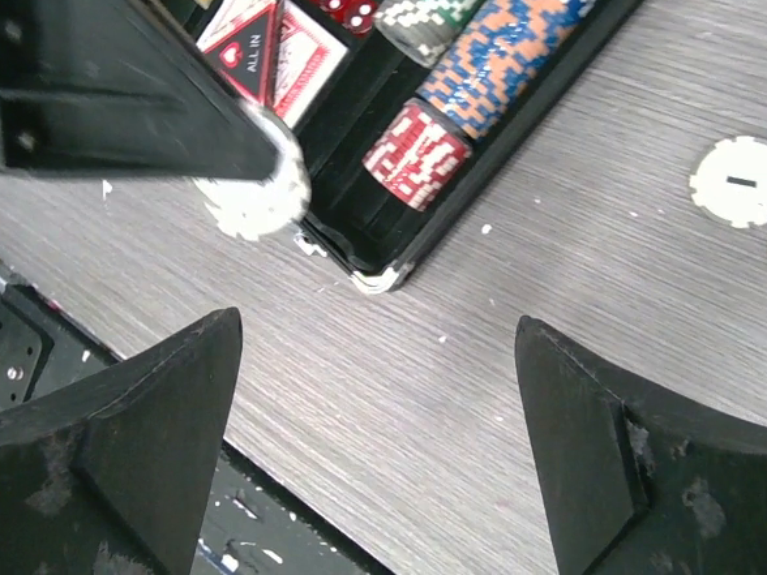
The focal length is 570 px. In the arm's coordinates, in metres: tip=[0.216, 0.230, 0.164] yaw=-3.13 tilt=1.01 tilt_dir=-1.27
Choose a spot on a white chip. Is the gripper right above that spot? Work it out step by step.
White chip: at (745, 174)
Going straight down, the gripper lands at: (503, 316)
Error right in the picture ~ 0.108 m
Error up in the picture ~ 0.063 m
Picture right, in the arm's axes = (cos(yaw), sin(yaw)) = (cos(-3.13), sin(-3.13)) = (-1.000, -0.012)
Picture up, in the arm's axes = (-sin(yaw), cos(yaw)) = (0.012, -1.000)
Move = error right * picture right + error up * picture up = 0.108 * (-1.000, -0.012) + 0.063 * (0.012, -1.000) = (-0.107, -0.064) m
New position = tip + move = (0.216, 0.230) + (-0.107, -0.064) = (0.109, 0.166) m
Length of the move = sqrt((-0.107)**2 + (-0.064)**2) = 0.125 m
Lined up (within 0.02 m)? 0.125 >= 0.02, so no
